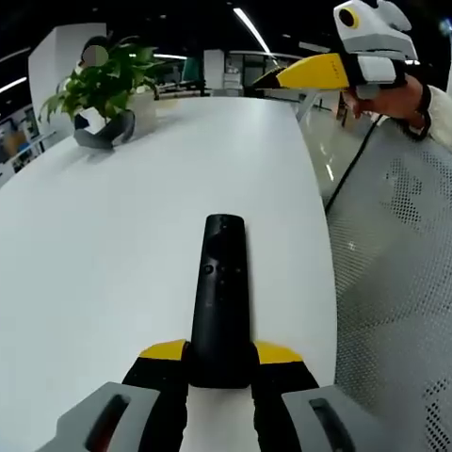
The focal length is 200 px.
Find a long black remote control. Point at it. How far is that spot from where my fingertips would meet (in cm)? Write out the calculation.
Where the fingertips would meet: at (217, 317), depth: about 12.4 cm
Long black remote control: at (221, 347), depth: about 10.0 cm
Ahead = object depth - fingertip depth = 10.0 - 12.4 = -2.4 cm
Right of the fingertips: about 0.3 cm
Down from the fingertips: about 1.0 cm
Straight-line distance = sqrt(ahead^2 + right^2 + down^2) = sqrt((-2.4)^2 + 0.3^2 + 1.0^2) = 2.6 cm
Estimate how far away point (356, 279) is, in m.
0.156
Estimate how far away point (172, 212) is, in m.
0.218
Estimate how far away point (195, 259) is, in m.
0.174
